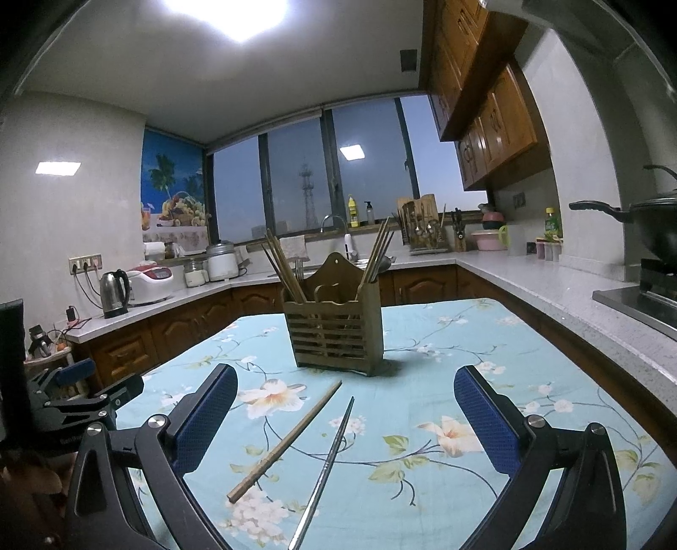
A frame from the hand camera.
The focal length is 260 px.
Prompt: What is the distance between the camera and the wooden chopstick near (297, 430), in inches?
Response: Roughly 10.3 in.

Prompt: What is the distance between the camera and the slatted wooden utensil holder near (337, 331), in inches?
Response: Roughly 15.2 in.

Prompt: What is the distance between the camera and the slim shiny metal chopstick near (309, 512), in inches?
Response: Roughly 5.9 in.

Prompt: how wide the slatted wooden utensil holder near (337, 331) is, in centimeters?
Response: That'd be about 15.6 cm.

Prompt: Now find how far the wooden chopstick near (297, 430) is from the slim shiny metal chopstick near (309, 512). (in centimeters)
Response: Best guess: 11.7 cm.

